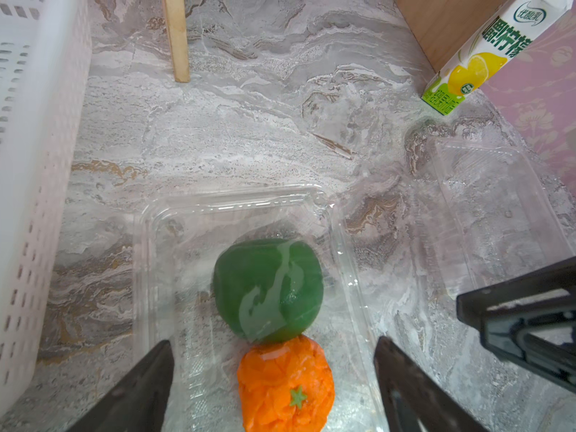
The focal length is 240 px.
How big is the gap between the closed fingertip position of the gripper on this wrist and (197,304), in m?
0.110

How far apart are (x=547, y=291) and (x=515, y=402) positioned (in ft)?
0.521

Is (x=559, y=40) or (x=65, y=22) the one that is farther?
(x=559, y=40)

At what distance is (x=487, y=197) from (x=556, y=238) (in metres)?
0.107

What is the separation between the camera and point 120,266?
17.6cm

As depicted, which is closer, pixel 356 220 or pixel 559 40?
pixel 356 220

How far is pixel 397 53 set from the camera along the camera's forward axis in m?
0.377

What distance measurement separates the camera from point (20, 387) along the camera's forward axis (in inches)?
4.93

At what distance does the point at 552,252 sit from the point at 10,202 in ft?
1.631

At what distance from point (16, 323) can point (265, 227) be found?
160 mm

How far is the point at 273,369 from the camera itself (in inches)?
5.55

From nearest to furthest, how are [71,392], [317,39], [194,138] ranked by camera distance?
[71,392] < [194,138] < [317,39]

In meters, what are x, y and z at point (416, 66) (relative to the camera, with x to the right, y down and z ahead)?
(0.197, -0.216, 0.381)

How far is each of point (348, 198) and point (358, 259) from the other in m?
0.061

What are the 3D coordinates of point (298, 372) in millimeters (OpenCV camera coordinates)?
(6, 84, 142)

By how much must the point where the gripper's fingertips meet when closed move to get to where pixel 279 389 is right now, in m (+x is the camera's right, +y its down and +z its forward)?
(0.000, 0.042, 0.041)

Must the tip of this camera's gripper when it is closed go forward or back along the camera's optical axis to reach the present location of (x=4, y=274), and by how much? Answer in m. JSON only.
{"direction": "back", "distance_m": 0.021}

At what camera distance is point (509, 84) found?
1.436 ft

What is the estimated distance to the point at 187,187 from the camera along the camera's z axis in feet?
0.692

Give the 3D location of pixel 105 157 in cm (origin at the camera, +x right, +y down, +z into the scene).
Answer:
(-15.6, -4.7, 19.8)

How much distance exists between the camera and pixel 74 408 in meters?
0.144

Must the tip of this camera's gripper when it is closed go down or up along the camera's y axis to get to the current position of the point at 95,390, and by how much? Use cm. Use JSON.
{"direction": "down", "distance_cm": 5.5}

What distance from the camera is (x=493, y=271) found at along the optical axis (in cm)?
28.3

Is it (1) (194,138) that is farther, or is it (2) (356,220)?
(2) (356,220)

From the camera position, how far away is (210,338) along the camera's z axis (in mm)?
179

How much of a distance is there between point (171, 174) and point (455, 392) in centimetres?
30.9

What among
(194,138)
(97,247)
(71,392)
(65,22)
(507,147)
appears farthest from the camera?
(507,147)
